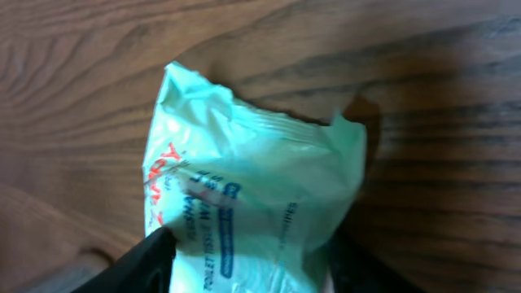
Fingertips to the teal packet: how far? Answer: 3.0 cm
